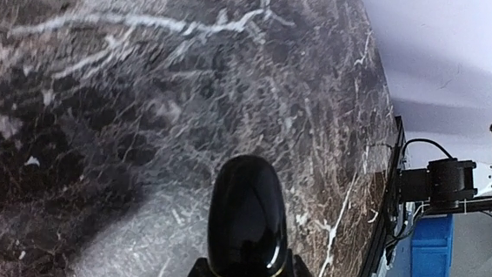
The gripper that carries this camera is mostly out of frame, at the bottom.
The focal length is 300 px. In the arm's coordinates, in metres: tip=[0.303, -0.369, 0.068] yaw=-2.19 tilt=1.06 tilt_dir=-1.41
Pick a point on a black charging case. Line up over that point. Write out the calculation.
Black charging case: at (247, 227)
Spot straight below the gripper: (156, 246)
Offset right in the picture ≈ -0.016 m (as if seen from straight overhead; perspective puts the point's pixel right of the landing spot)
Offset up in the picture ≈ 0.018 m
Picture right, in the arm's axes = (cos(yaw), sin(yaw)) = (cos(-2.19), sin(-2.19)) = (-0.580, -0.814)
Picture up, in the arm's axes = (-sin(yaw), cos(yaw)) = (0.814, -0.580)
Move = offset right × picture right + offset up × picture up = -0.016 × (-0.580, -0.814) + 0.018 × (0.814, -0.580) = (0.024, 0.003) m
Target = tip + move = (0.303, -0.369) + (0.024, 0.003) = (0.327, -0.366) m
Length of the move = √(0.024² + 0.003²) = 0.024 m
Already lined up (within 0.02 m)? 0.024 ≥ 0.02, so no
